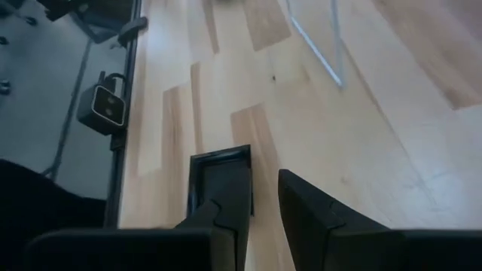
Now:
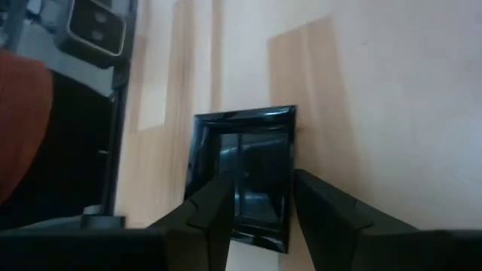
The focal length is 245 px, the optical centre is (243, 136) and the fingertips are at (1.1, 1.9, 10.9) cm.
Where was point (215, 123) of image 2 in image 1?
[203, 159]
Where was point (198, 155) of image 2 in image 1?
[195, 180]
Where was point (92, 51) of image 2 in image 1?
[106, 122]
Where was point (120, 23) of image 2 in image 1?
[122, 104]
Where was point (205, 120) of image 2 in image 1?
[198, 158]
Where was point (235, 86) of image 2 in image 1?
[212, 139]
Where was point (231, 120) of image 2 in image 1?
[212, 157]
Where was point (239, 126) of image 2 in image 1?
[217, 160]
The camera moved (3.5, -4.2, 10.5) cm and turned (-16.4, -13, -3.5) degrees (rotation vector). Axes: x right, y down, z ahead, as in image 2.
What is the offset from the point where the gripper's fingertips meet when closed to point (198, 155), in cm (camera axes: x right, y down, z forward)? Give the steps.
In image 1: (195, 180)
Lens distortion: small
With the camera's turn undone = (195, 180) rotated by (16.4, 13, 3.5) degrees = (251, 108)
Shift in x = 251 − 198 = 53 px
Pixels from centre = 251 − 243 = 8 px
Depth = (focal length × move right − pixels from centre × move ahead) ÷ shift = (245 × 3.5 − 8 × 10.5) ÷ 53 = (857.5 − 84) ÷ 53 = 773.5 ÷ 53 = 14.6 cm
Right of the camera = (x − centre x) × depth ÷ focal length = (198 − 243) × 14.6 ÷ 245 = -2.7 cm
Down from the camera = (y − centre y) × depth ÷ focal length = (155 − 136) × 14.6 ÷ 245 = 1.1 cm
Offset = (right, down, depth) − fingertips = (-2.7, 1.1, 14.6) − (1.1, 1.9, 10.9) = (-3.8, -0.8, 3.7) cm
Would closing now pinch that exact spot? no
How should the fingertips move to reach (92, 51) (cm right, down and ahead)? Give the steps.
In image 1: (106, 122)
Lens distortion: small
With the camera's turn undone = (106, 122) rotated by (16.4, 13, 3.5) degrees = (169, 46)
Shift in x = 169 − 92 = 77 px
Pixels from centre = 169 − 243 = -74 px
Depth = (focal length × move right − pixels from centre × move ahead) ÷ shift = (245 × 3.5 − (-74) × 10.5) ÷ 77 = (857.5 − (-777)) ÷ 77 = 1634.5 ÷ 77 = 21.2 cm
Right of the camera ≈ -13.3 cm
Down from the camera ≈ -7.5 cm
Offset = (right, down, depth) − fingertips = (-13.3, -7.5, 21.2) − (1.1, 1.9, 10.9) = (-14.4, -9.4, 10.3) cm
Would closing now pinch that exact spot? no
